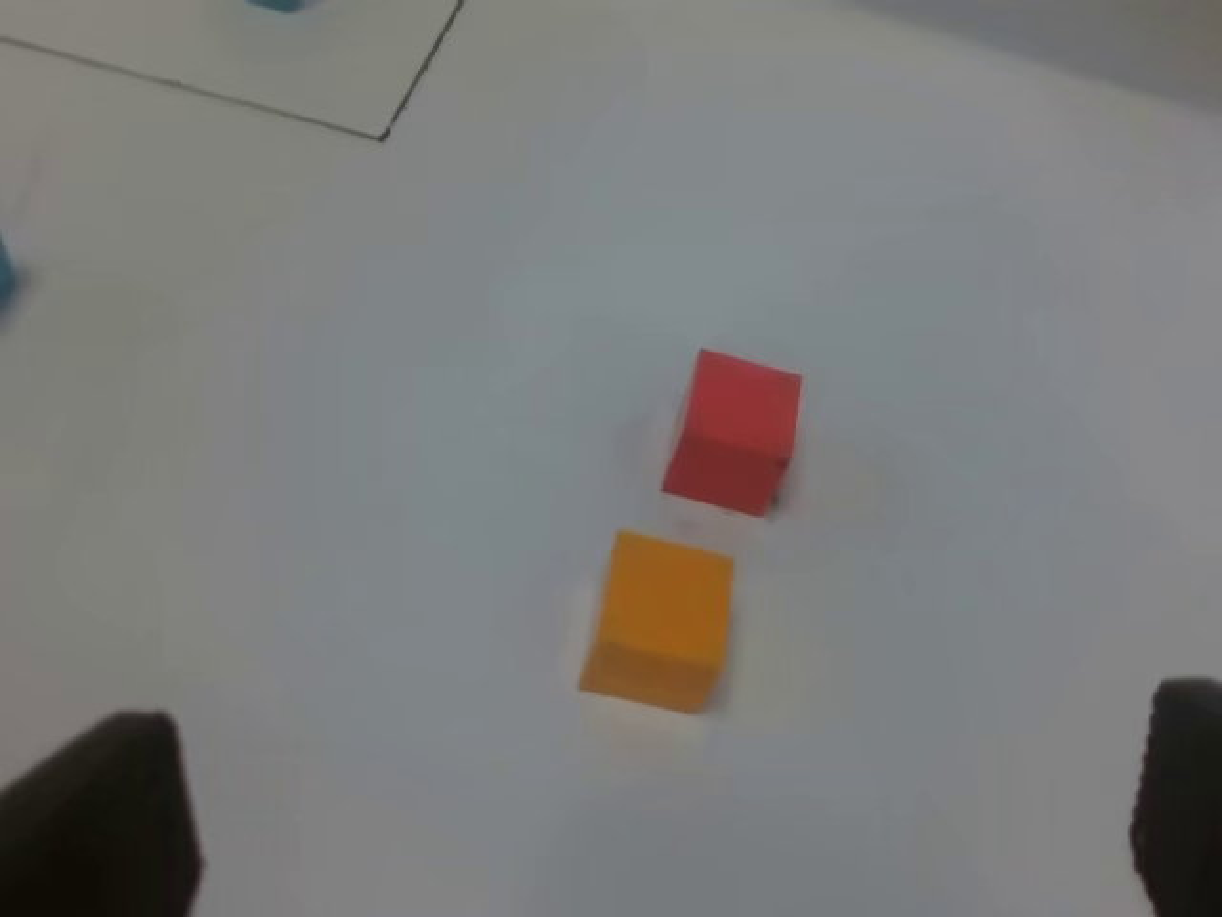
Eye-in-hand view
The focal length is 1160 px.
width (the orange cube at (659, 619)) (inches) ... 1.6
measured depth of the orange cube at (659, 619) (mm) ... 356
